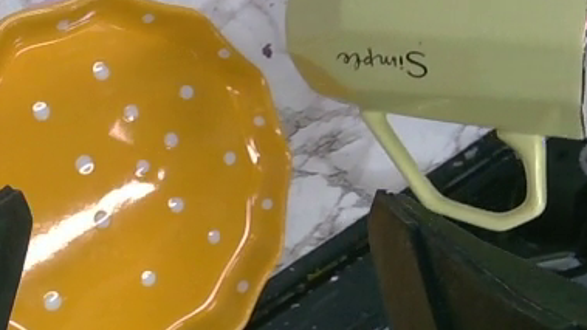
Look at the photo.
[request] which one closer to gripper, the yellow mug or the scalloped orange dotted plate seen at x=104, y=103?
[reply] The yellow mug is nearest.
